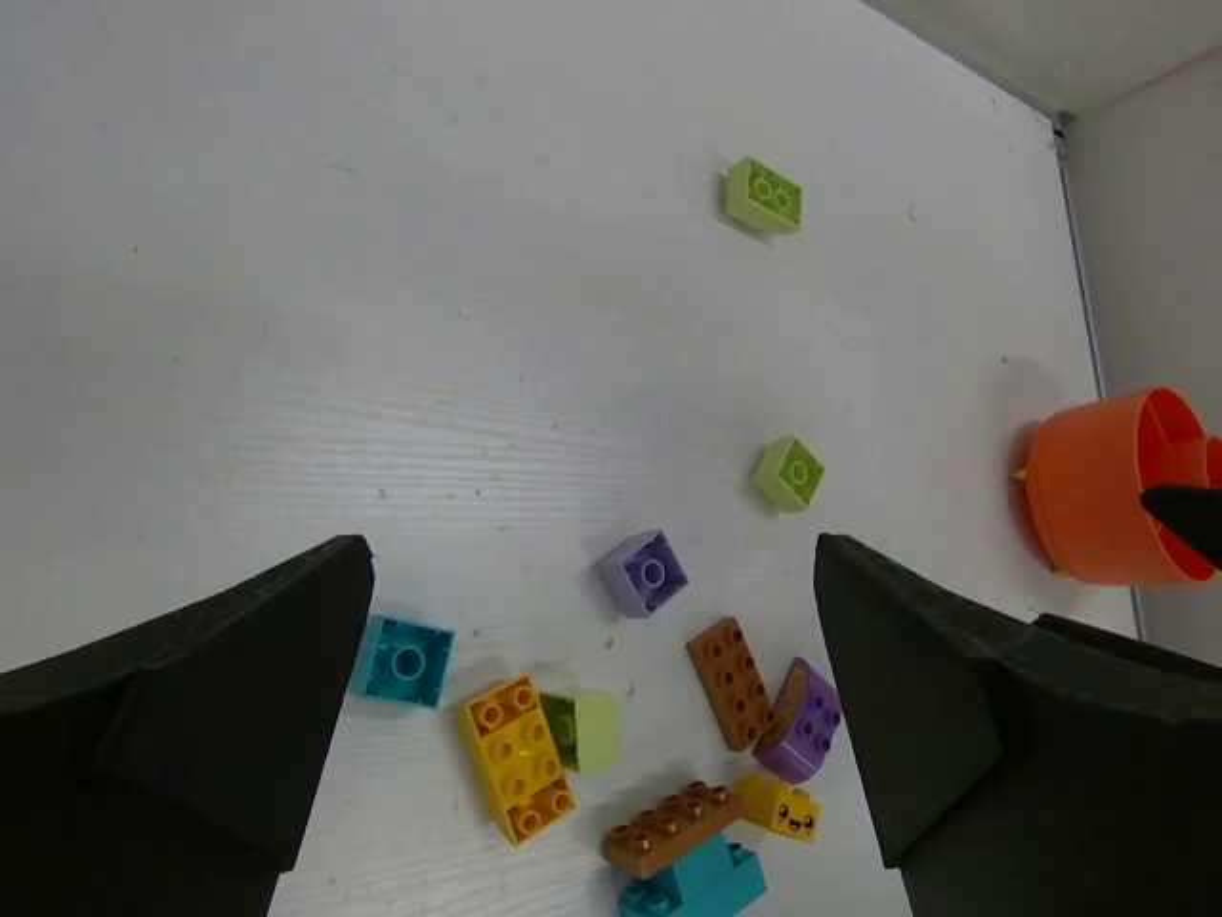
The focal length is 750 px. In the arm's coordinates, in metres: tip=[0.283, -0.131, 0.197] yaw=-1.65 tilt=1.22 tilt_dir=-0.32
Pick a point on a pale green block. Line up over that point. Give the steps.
Pale green block: pixel (760, 199)
Where the gripper would land: (352, 608)
Error right in the picture ≈ 0.214 m
Error up in the picture ≈ 0.251 m
Picture right, in the arm's axes = (cos(yaw), sin(yaw)) = (cos(-1.65), sin(-1.65)) = (-0.079, -0.997)
Picture up, in the arm's axes = (-sin(yaw), cos(yaw)) = (0.997, -0.079)
Move = error right * picture right + error up * picture up = 0.214 * (-0.079, -0.997) + 0.251 * (0.997, -0.079) = (0.233, -0.233) m
Goal = tip + move = (0.283, -0.131) + (0.233, -0.233) = (0.516, -0.364) m
Length of the move = sqrt(0.233^2 + (-0.233)^2) = 0.330 m
Lined up already (within 0.02 m)? 0.330 >= 0.02, so no
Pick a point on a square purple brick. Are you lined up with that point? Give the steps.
Square purple brick: pixel (642, 574)
Where the gripper would land: (352, 608)
Error right in the picture ≈ 0.129 m
Error up in the picture ≈ 0.020 m
Picture right, in the arm's axes = (cos(yaw), sin(yaw)) = (cos(-1.65), sin(-1.65)) = (-0.079, -0.997)
Picture up, in the arm's axes = (-sin(yaw), cos(yaw)) = (0.997, -0.079)
Move = error right * picture right + error up * picture up = 0.129 * (-0.079, -0.997) + 0.020 * (0.997, -0.079) = (0.010, -0.130) m
Goal = tip + move = (0.283, -0.131) + (0.010, -0.130) = (0.293, -0.261) m
Length of the move = sqrt(0.010^2 + (-0.130)^2) = 0.130 m
Lined up (within 0.02 m)? 0.130 >= 0.02, so no
